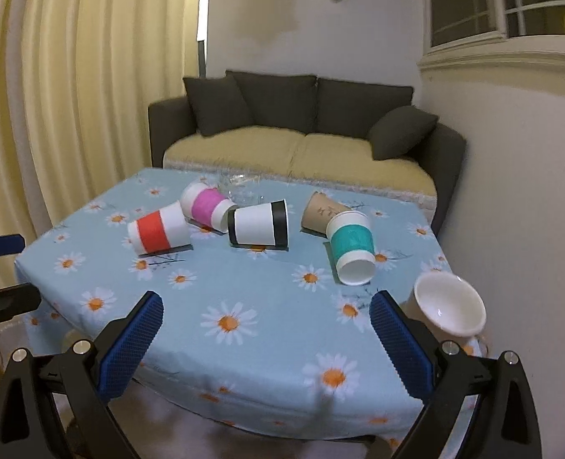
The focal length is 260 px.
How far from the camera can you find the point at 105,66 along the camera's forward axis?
754 mm

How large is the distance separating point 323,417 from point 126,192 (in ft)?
2.066

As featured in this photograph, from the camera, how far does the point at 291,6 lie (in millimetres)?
1109

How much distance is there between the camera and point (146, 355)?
0.244 meters

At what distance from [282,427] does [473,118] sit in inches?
41.99

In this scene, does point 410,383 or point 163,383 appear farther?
point 163,383

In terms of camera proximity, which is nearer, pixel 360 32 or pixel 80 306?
pixel 80 306

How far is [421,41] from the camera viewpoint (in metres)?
1.050

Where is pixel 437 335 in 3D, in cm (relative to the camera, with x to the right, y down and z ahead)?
(15.6, 10.6, 20.6)

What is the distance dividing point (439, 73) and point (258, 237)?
1.268m

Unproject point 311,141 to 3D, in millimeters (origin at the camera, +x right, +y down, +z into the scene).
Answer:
(141, -412, 1152)

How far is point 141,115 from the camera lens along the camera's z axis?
1.099 m

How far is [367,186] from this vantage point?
0.883 meters

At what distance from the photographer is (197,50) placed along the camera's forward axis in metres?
1.407

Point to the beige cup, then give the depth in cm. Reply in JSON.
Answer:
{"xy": [450, 308], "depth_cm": 23.3}

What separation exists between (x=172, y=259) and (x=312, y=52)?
1.461 metres

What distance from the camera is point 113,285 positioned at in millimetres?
301

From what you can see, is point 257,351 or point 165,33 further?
point 165,33
